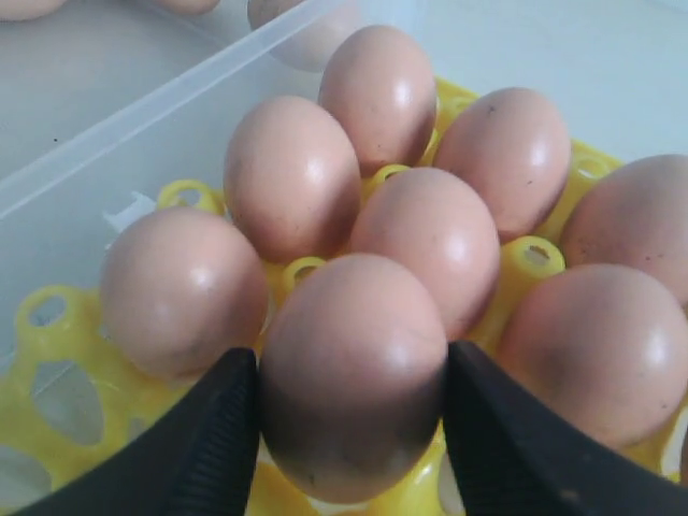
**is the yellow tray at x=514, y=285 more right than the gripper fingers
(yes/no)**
yes

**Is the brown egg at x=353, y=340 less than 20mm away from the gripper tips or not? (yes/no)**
no

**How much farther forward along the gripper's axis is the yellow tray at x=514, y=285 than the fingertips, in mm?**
32

